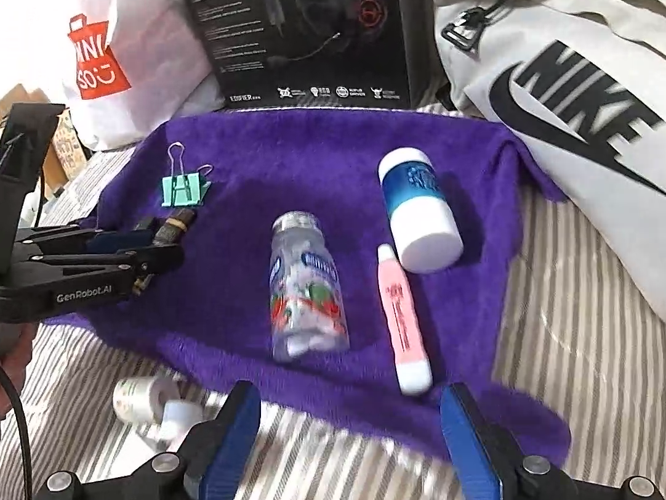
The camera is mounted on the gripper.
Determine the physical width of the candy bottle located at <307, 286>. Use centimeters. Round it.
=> 4cm.
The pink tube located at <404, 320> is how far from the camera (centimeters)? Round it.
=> 19cm.
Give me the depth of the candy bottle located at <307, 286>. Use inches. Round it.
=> 7in.
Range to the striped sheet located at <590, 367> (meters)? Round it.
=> 0.17m.
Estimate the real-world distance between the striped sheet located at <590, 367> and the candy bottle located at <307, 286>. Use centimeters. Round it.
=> 16cm.
